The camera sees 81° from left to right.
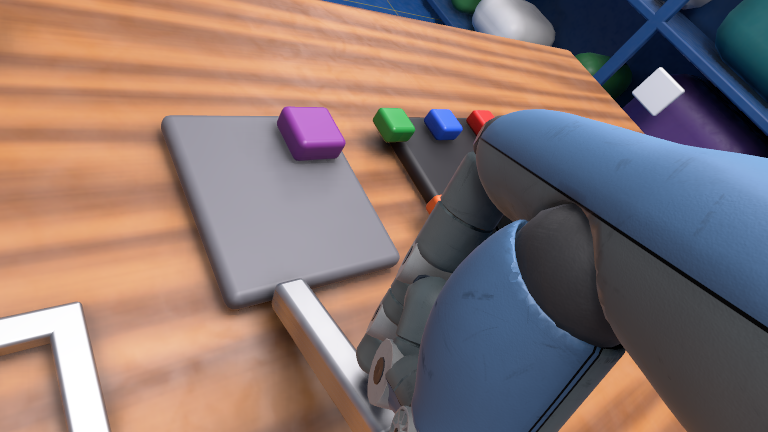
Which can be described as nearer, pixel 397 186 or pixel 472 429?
pixel 472 429

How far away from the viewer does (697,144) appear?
1.963m

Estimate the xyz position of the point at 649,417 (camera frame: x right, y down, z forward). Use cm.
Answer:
(27.3, 20.7, 46.4)

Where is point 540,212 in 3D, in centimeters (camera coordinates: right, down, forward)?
(4.3, -0.1, 12.4)

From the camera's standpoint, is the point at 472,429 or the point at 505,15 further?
the point at 505,15

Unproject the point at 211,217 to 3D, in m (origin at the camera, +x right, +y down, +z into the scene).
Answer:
(-0.128, 0.001, 0.334)

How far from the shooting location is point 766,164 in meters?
0.088

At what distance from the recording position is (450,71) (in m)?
0.723

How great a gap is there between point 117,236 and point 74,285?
43 mm

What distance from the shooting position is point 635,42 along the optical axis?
2005mm

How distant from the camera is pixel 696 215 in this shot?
8.3 centimetres

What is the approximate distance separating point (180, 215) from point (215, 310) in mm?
82

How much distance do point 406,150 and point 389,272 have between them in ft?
0.516

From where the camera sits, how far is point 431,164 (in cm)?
50.9

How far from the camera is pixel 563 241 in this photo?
10.9cm

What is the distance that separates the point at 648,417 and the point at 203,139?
50.9 cm

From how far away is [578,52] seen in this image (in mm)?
2843

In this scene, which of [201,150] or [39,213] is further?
[201,150]

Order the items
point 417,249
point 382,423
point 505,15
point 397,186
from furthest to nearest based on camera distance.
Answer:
point 505,15
point 397,186
point 382,423
point 417,249

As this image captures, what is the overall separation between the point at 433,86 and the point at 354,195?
1.035 feet

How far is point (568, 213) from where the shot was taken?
0.114 meters

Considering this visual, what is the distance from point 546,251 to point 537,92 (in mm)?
816

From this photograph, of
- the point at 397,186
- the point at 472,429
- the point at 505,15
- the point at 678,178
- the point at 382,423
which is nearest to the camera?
the point at 678,178
